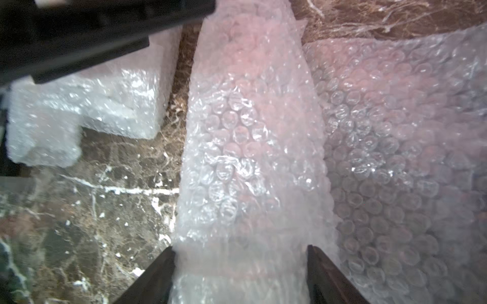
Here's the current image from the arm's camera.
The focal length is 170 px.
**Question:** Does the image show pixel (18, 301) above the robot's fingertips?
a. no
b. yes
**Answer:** a

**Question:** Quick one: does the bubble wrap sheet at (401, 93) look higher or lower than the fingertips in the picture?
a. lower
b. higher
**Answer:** b

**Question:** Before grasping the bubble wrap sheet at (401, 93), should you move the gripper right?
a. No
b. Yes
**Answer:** b

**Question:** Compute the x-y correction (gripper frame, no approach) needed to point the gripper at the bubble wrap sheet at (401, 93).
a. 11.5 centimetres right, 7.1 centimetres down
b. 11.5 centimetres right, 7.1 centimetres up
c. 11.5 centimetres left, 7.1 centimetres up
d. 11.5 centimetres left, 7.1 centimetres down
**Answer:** b

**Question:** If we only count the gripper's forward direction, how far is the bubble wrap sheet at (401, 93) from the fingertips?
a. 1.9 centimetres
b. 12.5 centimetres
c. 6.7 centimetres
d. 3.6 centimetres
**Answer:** c

